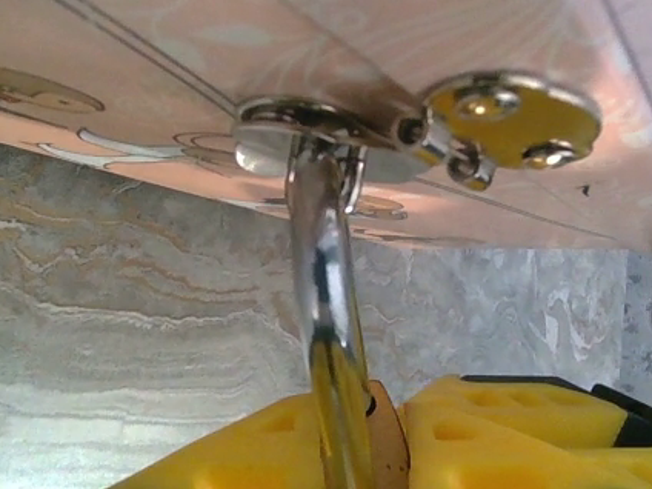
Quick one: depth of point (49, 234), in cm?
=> 11.5 centimeters
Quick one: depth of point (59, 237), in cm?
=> 11.6 centimeters
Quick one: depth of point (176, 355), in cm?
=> 14.1 centimeters
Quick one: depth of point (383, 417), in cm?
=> 8.4 centimeters
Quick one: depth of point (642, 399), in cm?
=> 60.1 centimeters
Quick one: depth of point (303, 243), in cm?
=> 6.7 centimeters
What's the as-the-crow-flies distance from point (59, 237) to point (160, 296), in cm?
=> 2.7 centimeters
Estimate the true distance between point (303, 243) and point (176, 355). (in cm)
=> 8.4 centimeters
